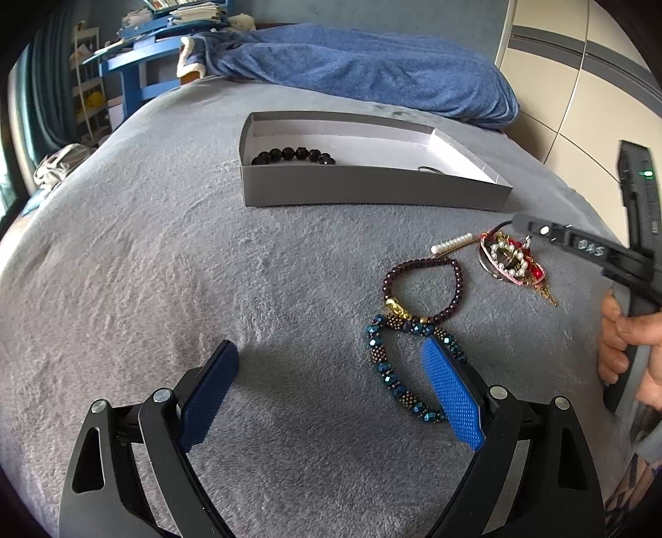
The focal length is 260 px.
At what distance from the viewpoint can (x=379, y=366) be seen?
115 mm

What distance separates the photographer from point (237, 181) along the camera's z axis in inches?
8.46

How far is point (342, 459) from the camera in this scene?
0.09 m

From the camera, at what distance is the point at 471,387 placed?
0.07 metres

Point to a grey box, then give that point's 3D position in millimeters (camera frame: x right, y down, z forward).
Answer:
(372,193), at (35, -66, 201)

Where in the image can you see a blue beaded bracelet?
[383, 368]

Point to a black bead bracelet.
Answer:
[291,154]

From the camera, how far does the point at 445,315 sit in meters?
0.14

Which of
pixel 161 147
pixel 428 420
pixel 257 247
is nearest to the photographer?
pixel 428 420

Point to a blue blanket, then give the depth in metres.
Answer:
(372,70), 0.699 metres

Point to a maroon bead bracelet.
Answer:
[422, 290]

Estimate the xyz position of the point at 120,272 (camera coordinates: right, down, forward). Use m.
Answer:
(-0.142, -0.001, 0.128)

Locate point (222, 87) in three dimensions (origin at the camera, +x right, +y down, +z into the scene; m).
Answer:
(-0.339, -0.581, 0.584)

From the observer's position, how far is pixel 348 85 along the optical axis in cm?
72.6

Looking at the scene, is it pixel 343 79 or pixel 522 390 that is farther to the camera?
pixel 343 79

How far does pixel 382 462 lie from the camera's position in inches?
3.34

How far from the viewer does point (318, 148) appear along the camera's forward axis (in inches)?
11.29

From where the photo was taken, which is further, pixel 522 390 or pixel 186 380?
pixel 522 390

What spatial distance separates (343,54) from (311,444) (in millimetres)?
1061

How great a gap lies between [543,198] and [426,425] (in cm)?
51.5

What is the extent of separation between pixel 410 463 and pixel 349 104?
0.66 m

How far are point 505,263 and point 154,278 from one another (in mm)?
265

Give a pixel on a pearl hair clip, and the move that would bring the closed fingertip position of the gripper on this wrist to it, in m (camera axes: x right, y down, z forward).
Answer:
(451, 243), offset (0.097, -0.059, 0.057)
